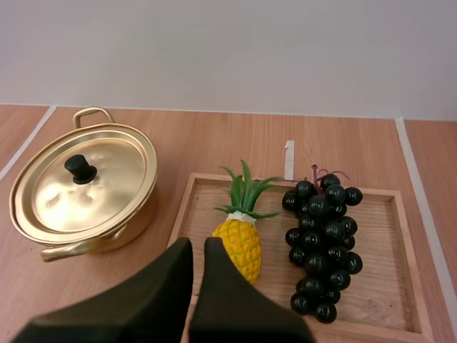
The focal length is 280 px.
Q: Is the gold pot at pixel (81, 199) more than 38 centimeters wide, edge to edge?
[A] Yes
[B] No
A: B
Q: If you measured straight from the gold pot at pixel (81, 199) to the pineapple at pixel (237, 231) with a ruler, what would you get?
[A] 36.3 centimeters
[B] 17.4 centimeters
A: B
